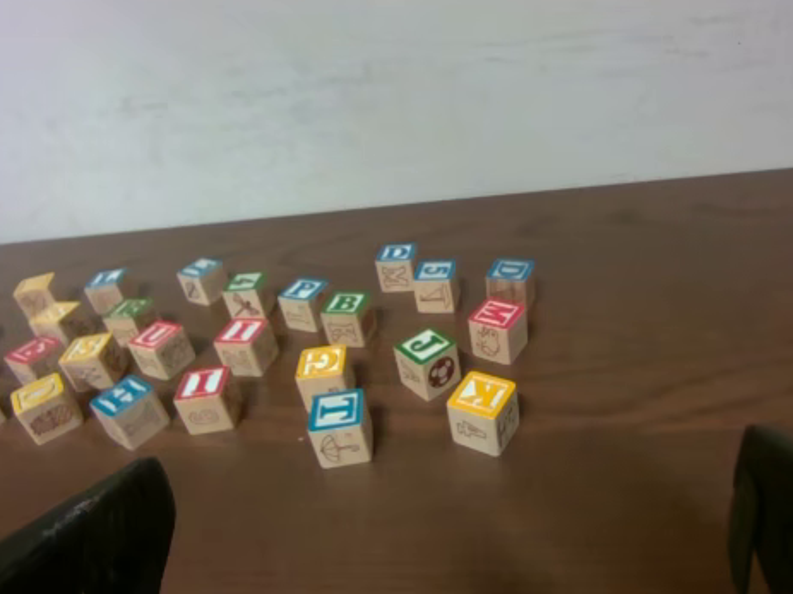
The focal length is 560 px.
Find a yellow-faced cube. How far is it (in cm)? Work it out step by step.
Location: (43, 406)
Opposite edges: (33, 381), (59, 435)
Apparent span = sqrt((59 - 33)**2 + (435 - 381)**2) = 60 px
True span ~ 4.1 cm
Depth = focal length * true span / apparent span = 560 * 4.1 / 60 = 38.3 cm
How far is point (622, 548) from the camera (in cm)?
25.3
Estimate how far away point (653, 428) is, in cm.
30.9
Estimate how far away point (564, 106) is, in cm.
55.7
